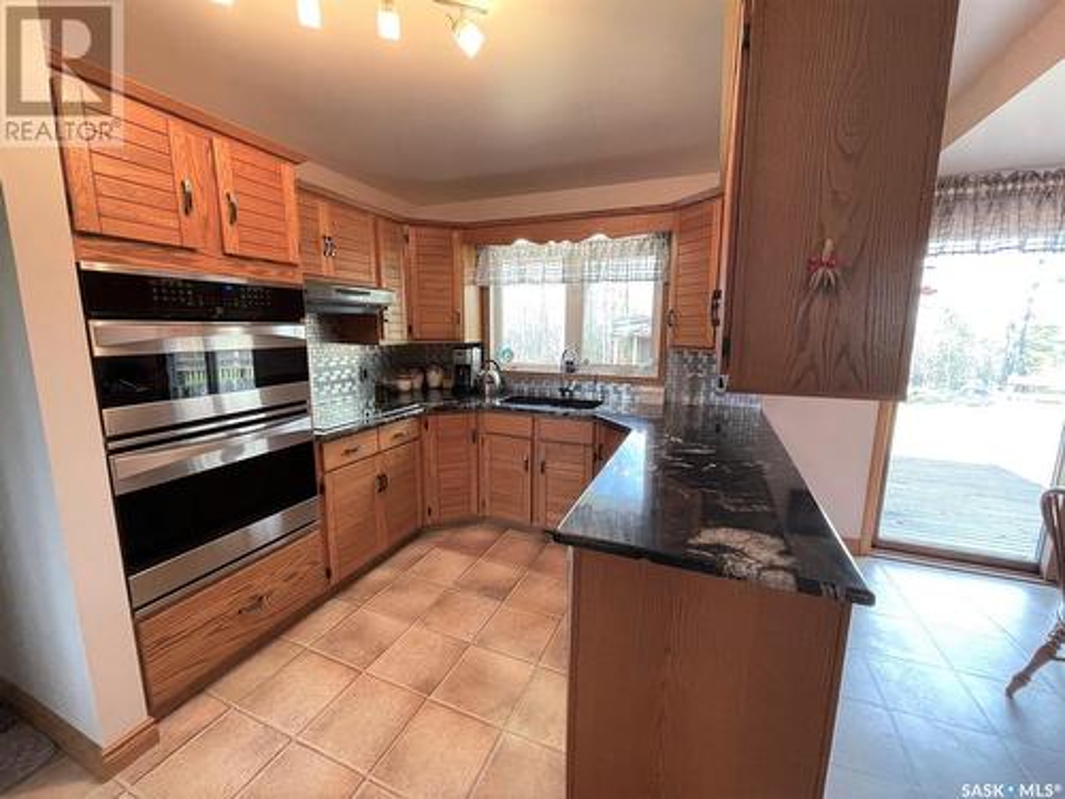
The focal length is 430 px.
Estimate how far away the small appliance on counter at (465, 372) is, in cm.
346.1
